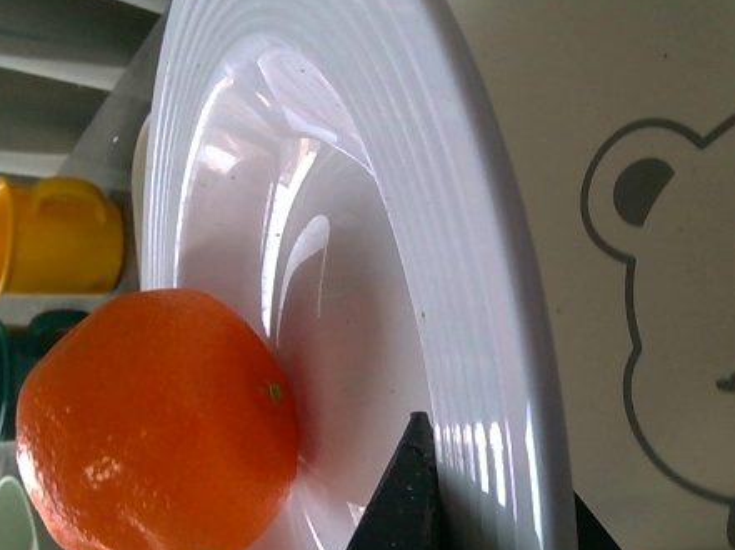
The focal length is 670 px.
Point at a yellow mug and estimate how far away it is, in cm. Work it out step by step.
Position in the image: (52, 234)
Edge pixels: (51, 177), (51, 292)
Size in pixels = 292 − 177 = 115 px
True size ≈ 7.0 cm
Distance from the camera = focal length × true size / size in pixels = 670 × 7.0 / 115 = 40.8 cm
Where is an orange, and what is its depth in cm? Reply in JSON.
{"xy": [159, 424], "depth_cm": 14.0}
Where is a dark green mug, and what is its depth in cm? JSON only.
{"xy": [10, 349], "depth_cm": 37.0}
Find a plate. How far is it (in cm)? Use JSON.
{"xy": [334, 190], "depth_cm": 16.2}
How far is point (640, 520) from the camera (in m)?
0.156
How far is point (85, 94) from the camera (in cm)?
49.2
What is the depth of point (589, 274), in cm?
17.2
